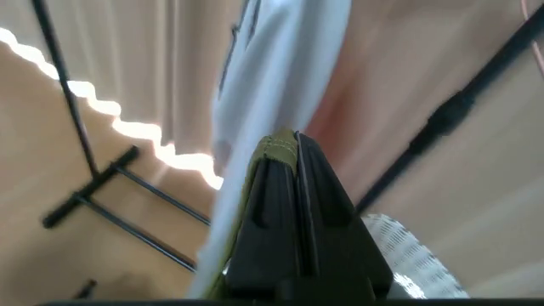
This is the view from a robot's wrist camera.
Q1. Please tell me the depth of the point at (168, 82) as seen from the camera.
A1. 0.853 m

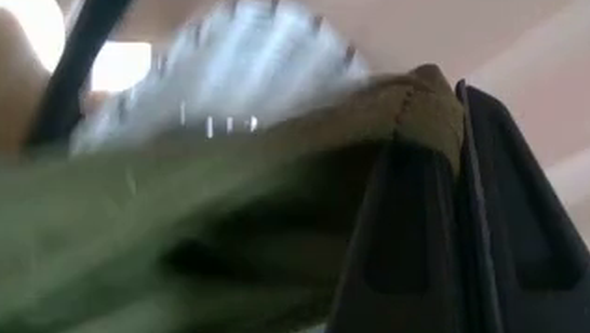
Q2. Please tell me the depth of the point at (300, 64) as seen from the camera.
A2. 0.469 m

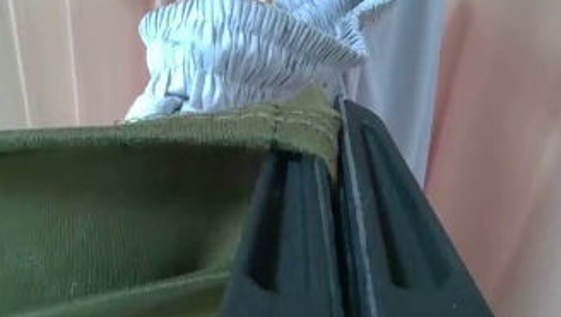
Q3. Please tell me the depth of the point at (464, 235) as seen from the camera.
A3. 0.650 m

